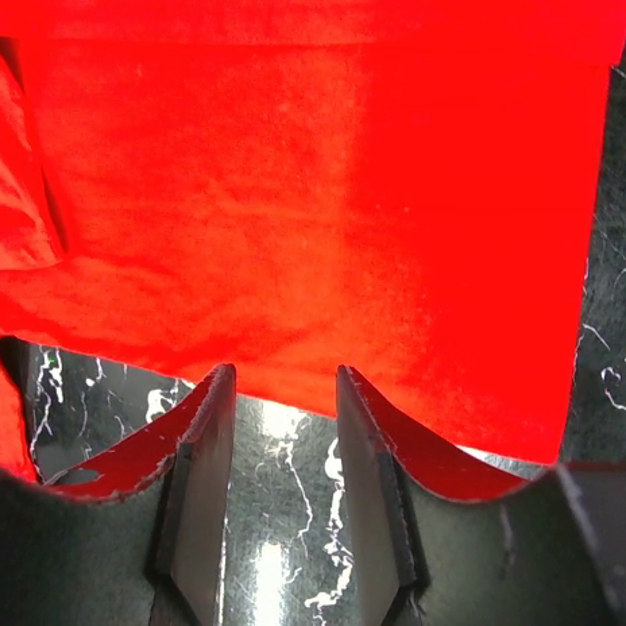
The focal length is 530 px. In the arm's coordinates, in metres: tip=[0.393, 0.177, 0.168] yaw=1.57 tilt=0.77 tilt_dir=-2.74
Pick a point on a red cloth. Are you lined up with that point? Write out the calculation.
Red cloth: at (306, 177)
Going straight down, the gripper lands at: (387, 297)
Offset right in the image ≈ -0.045 m
Offset up in the image ≈ 0.065 m
Image right, in the arm's axes = (cos(yaw), sin(yaw)) = (cos(1.57), sin(1.57)) = (0.001, 1.000)
Image up, in the arm's axes = (-sin(yaw), cos(yaw)) = (-1.000, 0.001)
Move = offset right × image right + offset up × image up = -0.045 × (0.001, 1.000) + 0.065 × (-1.000, 0.001) = (-0.065, -0.045) m
New position = tip + move = (0.393, 0.177) + (-0.065, -0.045) = (0.328, 0.132) m
Distance to move = √((-0.065)² + (-0.045)²) = 0.079 m
Lined up (within 0.02 m)? 0.079 ≥ 0.02, so no
